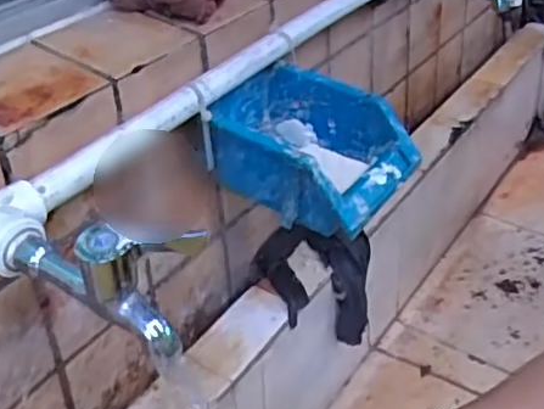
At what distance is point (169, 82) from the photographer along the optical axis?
580 millimetres

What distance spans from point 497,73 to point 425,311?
0.413 meters

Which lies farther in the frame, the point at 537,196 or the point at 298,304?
the point at 537,196

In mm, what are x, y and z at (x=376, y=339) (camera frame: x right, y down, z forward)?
(136, 171, 939)

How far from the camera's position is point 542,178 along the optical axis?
47.71 inches

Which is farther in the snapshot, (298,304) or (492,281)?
(492,281)

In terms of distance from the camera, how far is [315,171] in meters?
0.549

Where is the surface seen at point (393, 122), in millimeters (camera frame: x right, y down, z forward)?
(110, -75, 625)

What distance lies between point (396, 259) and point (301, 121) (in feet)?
1.330

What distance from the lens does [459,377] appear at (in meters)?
0.884

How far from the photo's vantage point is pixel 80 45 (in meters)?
0.563

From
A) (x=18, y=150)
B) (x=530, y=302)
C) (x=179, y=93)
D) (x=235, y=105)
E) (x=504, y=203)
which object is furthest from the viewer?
(x=504, y=203)

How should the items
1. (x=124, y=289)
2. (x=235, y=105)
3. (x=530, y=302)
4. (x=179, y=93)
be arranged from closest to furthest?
(x=124, y=289), (x=179, y=93), (x=235, y=105), (x=530, y=302)

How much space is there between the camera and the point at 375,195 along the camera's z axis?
587mm

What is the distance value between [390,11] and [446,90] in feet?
0.946

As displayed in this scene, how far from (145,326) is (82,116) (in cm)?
19.3

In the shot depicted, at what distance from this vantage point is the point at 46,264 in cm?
41.9

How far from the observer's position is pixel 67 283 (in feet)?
1.352

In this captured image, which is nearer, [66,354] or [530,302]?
[66,354]

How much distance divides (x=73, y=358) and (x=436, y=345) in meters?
0.505

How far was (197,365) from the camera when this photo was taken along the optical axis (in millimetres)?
664

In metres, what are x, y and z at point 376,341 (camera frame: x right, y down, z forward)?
(0.135, 0.174, 0.937)

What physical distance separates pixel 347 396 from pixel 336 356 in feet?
0.232
